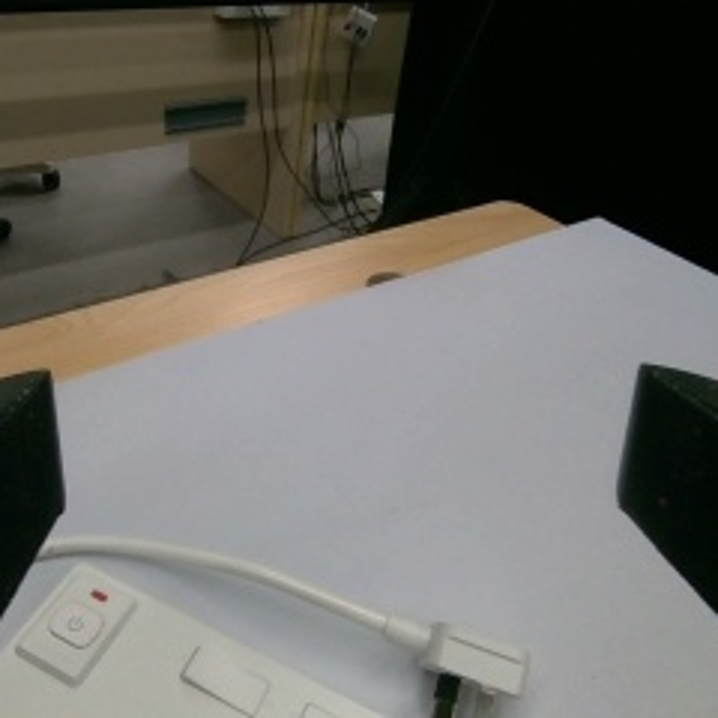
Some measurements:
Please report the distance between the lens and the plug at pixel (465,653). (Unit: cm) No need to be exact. roughly 24 cm
